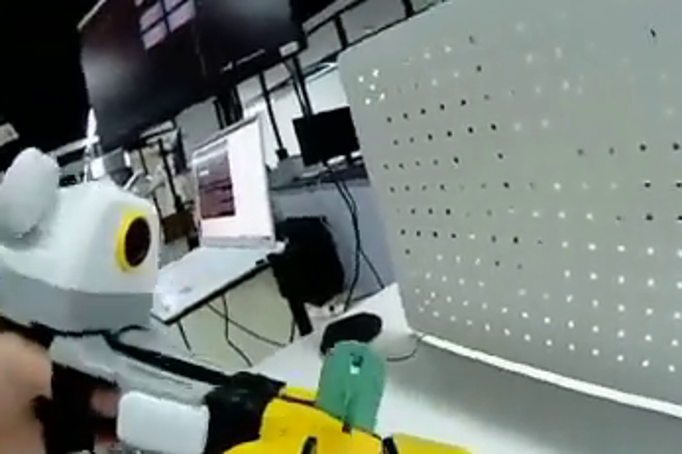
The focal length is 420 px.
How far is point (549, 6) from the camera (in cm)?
24.1
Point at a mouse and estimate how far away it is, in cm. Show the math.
Location: (364, 327)
Edges: (321, 339), (382, 322)
Size in the image = sqrt((382 - 321)^2 + (339 - 322)^2) = 63 px
Actual size: about 9.1 cm
Distance = focal length * actual size / size in the image = 420 * 9.1 / 63 = 60.7 cm
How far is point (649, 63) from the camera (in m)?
0.201
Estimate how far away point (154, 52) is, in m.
0.694
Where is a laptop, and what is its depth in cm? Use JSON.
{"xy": [228, 162], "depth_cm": 82.3}
